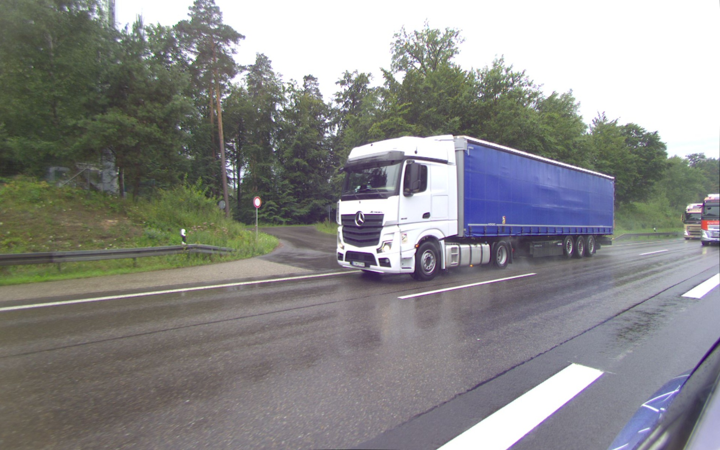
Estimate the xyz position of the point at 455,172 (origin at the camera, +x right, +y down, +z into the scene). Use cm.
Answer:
(286, -131, 1062)

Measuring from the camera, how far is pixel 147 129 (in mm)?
14438

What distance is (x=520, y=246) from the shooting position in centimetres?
1260

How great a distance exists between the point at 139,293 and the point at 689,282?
43.4 feet

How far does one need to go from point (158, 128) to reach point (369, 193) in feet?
33.7

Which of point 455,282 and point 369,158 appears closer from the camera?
point 455,282

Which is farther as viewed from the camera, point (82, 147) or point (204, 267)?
point (82, 147)

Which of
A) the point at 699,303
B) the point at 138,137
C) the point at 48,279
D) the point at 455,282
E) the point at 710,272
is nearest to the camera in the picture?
the point at 699,303

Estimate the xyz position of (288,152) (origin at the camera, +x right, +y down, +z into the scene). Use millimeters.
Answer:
(-10094, -10006, 56587)

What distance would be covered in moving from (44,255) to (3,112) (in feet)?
31.8

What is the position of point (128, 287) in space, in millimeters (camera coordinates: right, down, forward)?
(-5280, 1494, 8652)

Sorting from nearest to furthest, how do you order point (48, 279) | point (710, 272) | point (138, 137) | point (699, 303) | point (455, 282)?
point (699, 303)
point (455, 282)
point (48, 279)
point (710, 272)
point (138, 137)

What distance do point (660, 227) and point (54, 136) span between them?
220ft

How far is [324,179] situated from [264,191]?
1064 centimetres

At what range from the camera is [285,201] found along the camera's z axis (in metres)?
56.7

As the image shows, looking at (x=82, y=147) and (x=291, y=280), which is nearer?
(x=291, y=280)

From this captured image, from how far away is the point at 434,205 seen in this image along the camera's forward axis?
9.98 metres

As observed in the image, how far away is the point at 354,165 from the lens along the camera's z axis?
1078 centimetres

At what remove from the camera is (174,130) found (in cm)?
1638

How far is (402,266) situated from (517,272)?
13.5 ft

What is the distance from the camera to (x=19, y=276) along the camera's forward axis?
1036 cm

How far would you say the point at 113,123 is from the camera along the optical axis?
1403cm

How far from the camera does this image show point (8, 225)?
11808 mm
